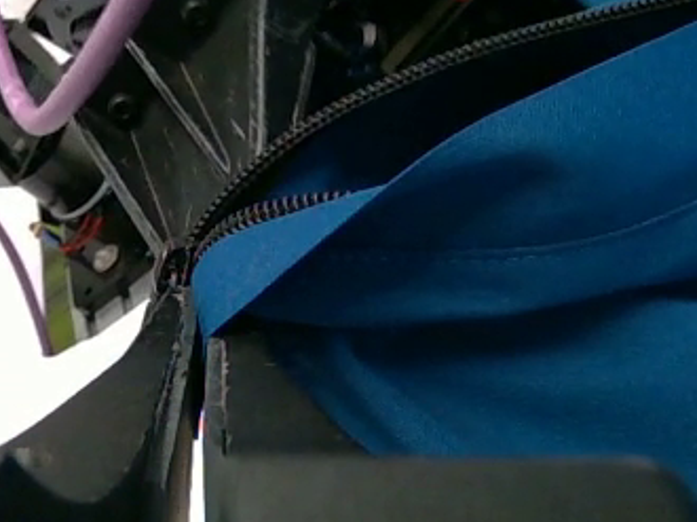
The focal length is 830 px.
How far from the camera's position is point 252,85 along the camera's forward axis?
172mm

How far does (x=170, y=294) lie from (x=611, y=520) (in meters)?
0.110

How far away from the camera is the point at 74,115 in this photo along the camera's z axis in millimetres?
199

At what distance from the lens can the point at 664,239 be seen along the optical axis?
209 millimetres

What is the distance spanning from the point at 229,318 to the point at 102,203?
0.458 meters

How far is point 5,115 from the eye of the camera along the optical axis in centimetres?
46.0

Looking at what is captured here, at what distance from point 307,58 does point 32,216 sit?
1.644 feet

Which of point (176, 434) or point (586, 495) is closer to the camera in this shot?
point (586, 495)

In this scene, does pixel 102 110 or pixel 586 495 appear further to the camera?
pixel 102 110

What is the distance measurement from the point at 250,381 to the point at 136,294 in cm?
42.3

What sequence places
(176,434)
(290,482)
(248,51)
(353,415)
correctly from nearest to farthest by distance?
(290,482) → (176,434) → (353,415) → (248,51)

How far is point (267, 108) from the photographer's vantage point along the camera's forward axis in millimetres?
168

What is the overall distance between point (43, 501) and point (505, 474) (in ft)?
0.073

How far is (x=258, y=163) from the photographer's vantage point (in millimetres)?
154

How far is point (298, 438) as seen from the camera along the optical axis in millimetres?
82

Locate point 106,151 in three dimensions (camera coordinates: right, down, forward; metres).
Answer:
(-0.058, -0.026, 0.193)

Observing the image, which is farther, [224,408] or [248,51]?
[248,51]

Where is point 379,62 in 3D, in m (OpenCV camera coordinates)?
(0.008, -0.055, 0.229)

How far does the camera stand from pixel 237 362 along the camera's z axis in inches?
4.13

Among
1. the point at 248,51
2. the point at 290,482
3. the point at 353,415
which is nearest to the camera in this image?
the point at 290,482

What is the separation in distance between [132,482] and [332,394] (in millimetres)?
81

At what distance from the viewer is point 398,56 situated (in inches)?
9.07

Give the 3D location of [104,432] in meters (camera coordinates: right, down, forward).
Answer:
(-0.024, 0.017, 0.081)
